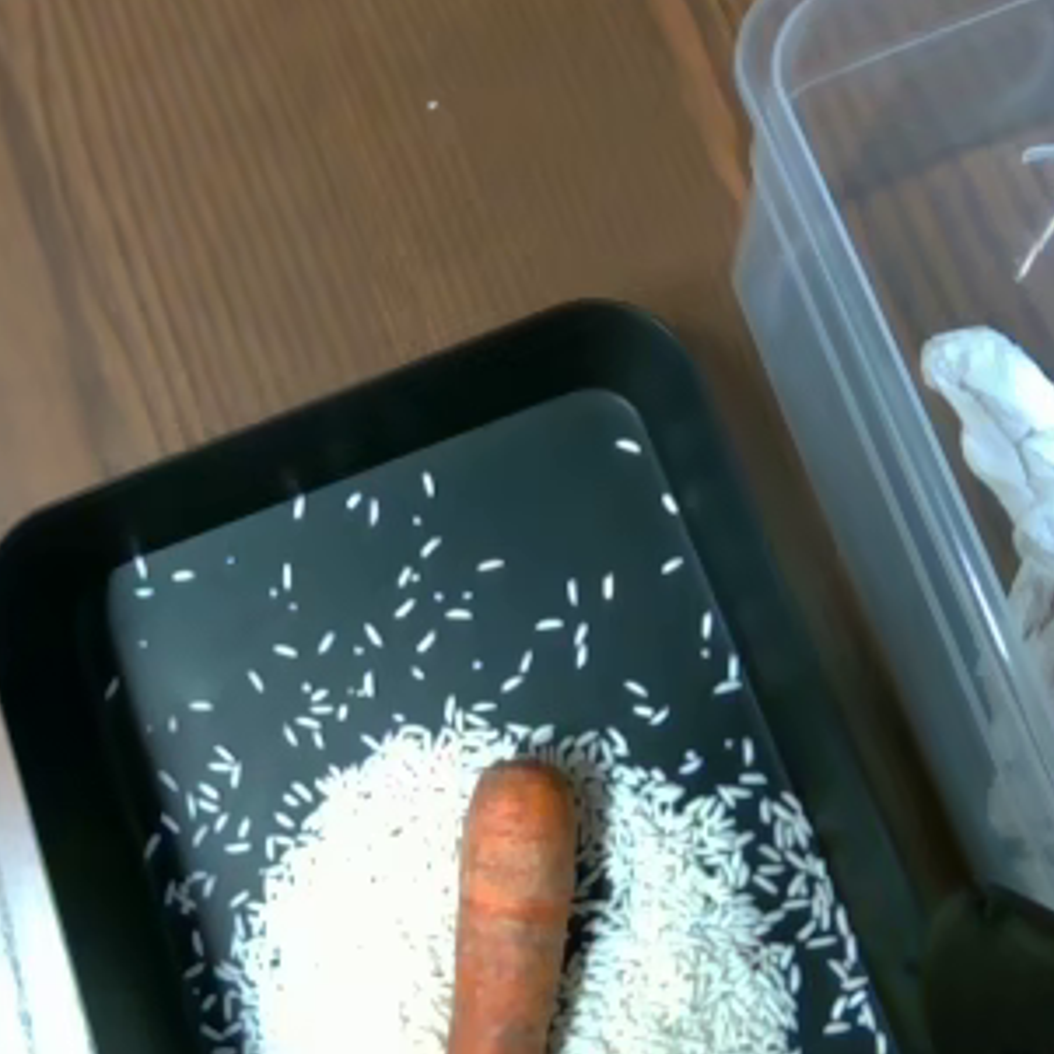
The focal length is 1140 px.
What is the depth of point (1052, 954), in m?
0.08
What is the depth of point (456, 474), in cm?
31.1
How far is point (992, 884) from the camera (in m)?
0.27
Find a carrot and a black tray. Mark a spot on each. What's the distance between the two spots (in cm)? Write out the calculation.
Carrot: at (516, 898), depth ≈ 26.6 cm
Black tray: at (127, 642), depth ≈ 31.8 cm
Gap across the image ≈ 11.7 cm
Depth gap = 31.8 - 26.6 = 5.2 cm
Distance = √(gap across the image² + depth gap²) = √(11.7² + 5.2²) = 12.8 cm
